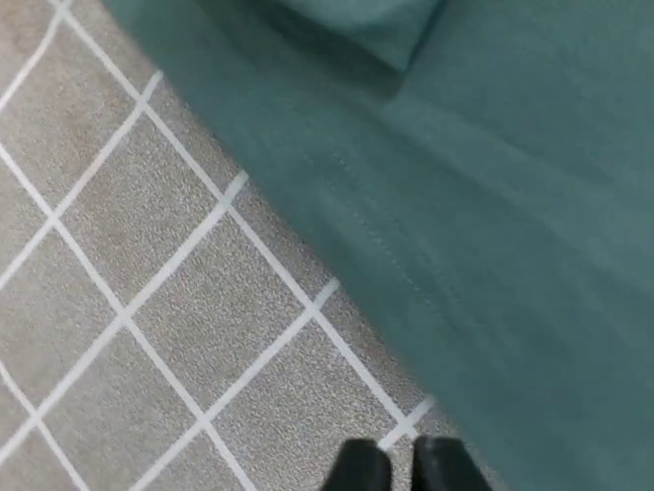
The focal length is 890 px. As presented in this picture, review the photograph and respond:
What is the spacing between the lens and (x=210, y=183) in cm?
24.4

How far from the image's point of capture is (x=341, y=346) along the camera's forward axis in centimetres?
22.7

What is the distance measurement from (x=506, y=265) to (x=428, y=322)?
2.3 centimetres

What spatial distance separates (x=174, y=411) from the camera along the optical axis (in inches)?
9.82

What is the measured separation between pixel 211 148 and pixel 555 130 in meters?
0.093

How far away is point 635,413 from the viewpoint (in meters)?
0.191

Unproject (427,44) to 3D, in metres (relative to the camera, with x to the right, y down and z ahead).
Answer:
(0.024, -0.048, 0.216)

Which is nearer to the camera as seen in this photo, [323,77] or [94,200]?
[323,77]

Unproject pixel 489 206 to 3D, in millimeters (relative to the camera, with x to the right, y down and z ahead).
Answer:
(38, -9, 208)

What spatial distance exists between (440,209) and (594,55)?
49 mm

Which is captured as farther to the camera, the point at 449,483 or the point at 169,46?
the point at 169,46

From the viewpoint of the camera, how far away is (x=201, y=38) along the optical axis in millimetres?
243

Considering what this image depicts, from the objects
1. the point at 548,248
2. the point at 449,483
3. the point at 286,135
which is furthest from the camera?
the point at 286,135

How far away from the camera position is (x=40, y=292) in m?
0.271

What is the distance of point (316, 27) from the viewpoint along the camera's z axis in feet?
0.749

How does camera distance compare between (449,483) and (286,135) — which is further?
(286,135)

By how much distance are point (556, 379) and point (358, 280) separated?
0.177ft

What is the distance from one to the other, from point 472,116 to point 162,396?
11.6 centimetres

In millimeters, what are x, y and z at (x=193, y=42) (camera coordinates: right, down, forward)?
(-36, -54, 244)

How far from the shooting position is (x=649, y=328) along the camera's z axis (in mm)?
190

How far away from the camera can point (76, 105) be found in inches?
10.43

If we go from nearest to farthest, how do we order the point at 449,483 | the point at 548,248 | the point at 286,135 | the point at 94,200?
the point at 449,483 → the point at 548,248 → the point at 286,135 → the point at 94,200

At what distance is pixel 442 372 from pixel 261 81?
8.8 cm
